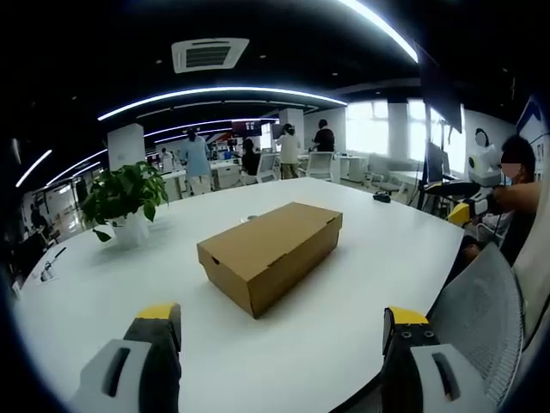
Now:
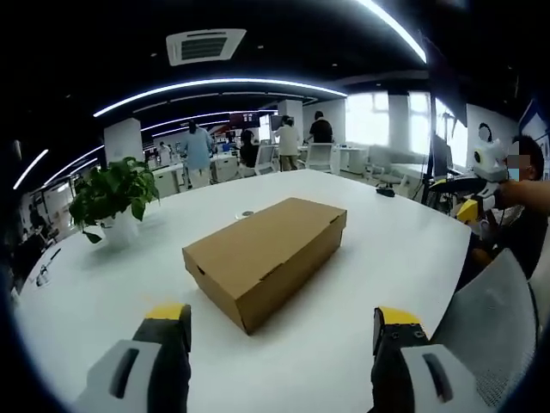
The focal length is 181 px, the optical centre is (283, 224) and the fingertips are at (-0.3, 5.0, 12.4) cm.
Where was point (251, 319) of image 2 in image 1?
[258, 304]
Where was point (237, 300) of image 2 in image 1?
[249, 282]
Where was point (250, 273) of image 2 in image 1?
[258, 262]
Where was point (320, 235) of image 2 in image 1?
[318, 233]
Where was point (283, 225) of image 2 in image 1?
[285, 225]
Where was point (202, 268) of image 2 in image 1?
[217, 258]
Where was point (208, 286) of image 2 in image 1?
[219, 277]
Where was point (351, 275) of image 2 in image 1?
[346, 271]
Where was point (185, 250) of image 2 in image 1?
[199, 245]
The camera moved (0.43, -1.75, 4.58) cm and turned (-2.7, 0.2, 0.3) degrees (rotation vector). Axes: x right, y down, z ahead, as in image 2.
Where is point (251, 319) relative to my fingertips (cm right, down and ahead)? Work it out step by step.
In image 1: (258, 304)
Lens distortion: too large to triangulate
Depth ≈ 21.8 cm
Right of the camera ≈ -4.4 cm
Down from the camera ≈ 12.7 cm
From the fingertips = (right, down, depth) − fingertips = (-4.4, 12.7, 21.8) − (-0.3, 5.0, 12.4) = (-4.1, 7.7, 9.4) cm
Between the fingers? no
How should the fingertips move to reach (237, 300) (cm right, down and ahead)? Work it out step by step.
In image 1: (249, 282)
Lens distortion: too large to triangulate
Depth ≈ 18.4 cm
Right of the camera ≈ -5.1 cm
Down from the camera ≈ 8.4 cm
From the fingertips = (right, down, depth) − fingertips = (-5.1, 8.4, 18.4) − (-0.3, 5.0, 12.4) = (-4.8, 3.4, 6.0) cm
Between the fingers? no
